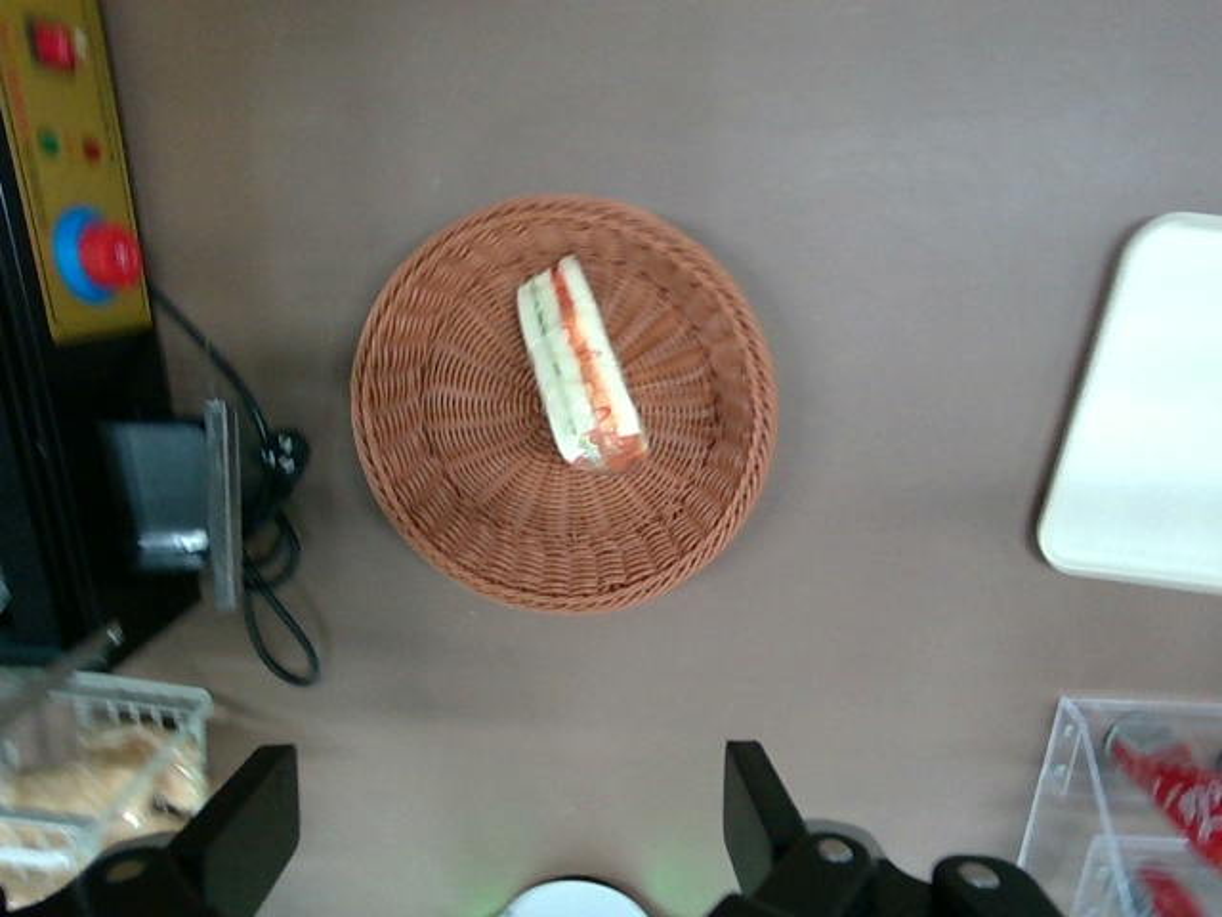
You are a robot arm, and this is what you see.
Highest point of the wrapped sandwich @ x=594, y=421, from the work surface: 11.8 centimetres
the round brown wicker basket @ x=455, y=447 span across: 29.1 centimetres
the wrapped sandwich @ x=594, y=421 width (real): 5.1 centimetres
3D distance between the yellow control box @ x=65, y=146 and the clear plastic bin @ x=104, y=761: 47.3 centimetres
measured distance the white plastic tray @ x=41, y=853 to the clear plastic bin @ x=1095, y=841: 82.2 centimetres
